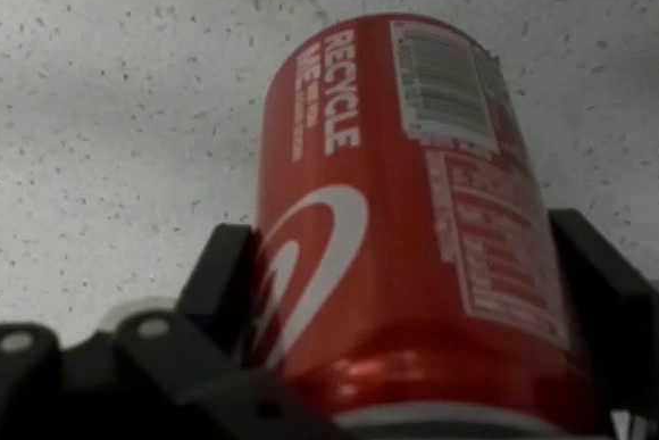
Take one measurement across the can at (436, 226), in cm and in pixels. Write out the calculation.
Physical size: about 5.1 cm
Endpoints: (257, 228), (547, 225)
Size in the image = sqrt((547 - 257)^2 + (228 - 225)^2) = 290 px
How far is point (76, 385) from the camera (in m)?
0.116
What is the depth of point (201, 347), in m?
0.113
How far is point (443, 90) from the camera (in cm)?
15.8
